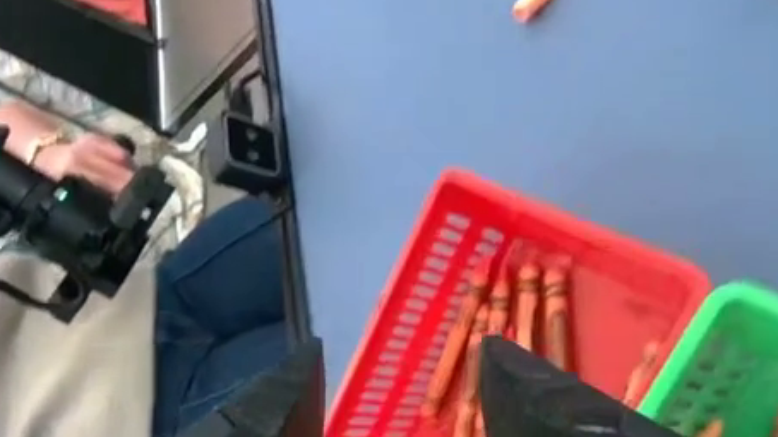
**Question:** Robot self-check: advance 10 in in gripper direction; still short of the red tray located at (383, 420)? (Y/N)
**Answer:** N

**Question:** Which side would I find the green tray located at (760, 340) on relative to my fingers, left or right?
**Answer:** Right

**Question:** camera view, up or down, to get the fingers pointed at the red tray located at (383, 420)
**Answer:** Down

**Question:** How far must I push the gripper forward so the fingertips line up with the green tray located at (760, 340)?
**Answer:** 2.1 in

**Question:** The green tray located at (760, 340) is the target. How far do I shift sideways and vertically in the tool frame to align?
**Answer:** 4.4 in to the right, 1.0 in down

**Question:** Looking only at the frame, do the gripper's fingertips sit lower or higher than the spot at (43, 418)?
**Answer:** Higher

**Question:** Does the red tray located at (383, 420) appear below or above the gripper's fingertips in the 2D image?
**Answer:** Below

